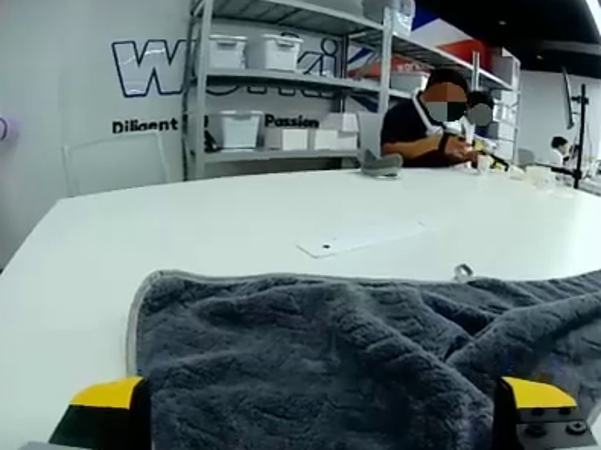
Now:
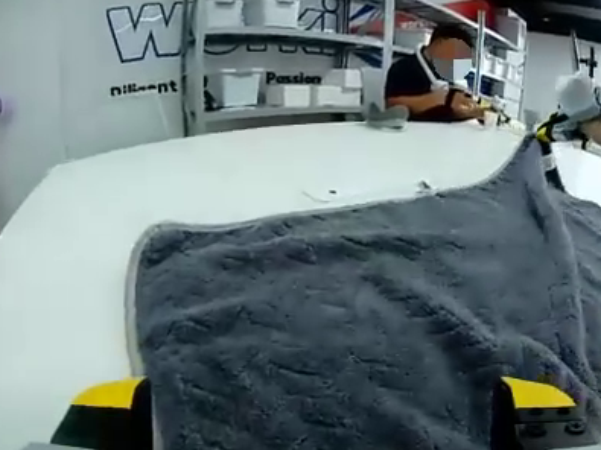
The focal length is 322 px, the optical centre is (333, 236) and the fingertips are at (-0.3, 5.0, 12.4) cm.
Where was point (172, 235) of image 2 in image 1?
[173, 283]
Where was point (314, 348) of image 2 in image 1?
[294, 396]
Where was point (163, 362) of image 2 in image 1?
[161, 404]
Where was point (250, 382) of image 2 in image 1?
[236, 423]
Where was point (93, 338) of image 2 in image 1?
[95, 376]
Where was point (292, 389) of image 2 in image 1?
[273, 431]
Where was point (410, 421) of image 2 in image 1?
out of view
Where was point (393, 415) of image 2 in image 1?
out of view
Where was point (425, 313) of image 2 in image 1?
[398, 368]
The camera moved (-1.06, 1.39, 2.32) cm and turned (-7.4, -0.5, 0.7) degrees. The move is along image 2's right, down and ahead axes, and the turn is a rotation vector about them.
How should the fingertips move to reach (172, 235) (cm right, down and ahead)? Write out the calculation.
In image 1: (173, 283)
Lens distortion: too large to triangulate
Estimated depth ≈ 23.9 cm
Right of the camera ≈ -13.1 cm
Down from the camera ≈ -0.1 cm
Offset = (right, down, depth) − fingertips = (-13.1, -0.1, 23.9) − (-0.3, 5.0, 12.4) = (-12.8, -5.1, 11.5) cm
Would closing now pinch that exact spot? no
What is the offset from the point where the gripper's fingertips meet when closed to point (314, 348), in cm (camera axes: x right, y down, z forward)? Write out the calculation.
In image 1: (294, 396)
Lens distortion: too large to triangulate
Estimated depth ≈ 16.9 cm
Right of the camera ≈ -1.1 cm
Down from the camera ≈ 6.2 cm
Offset = (right, down, depth) − fingertips = (-1.1, 6.2, 16.9) − (-0.3, 5.0, 12.4) = (-0.8, 1.2, 4.5) cm
Would closing now pinch that exact spot? no
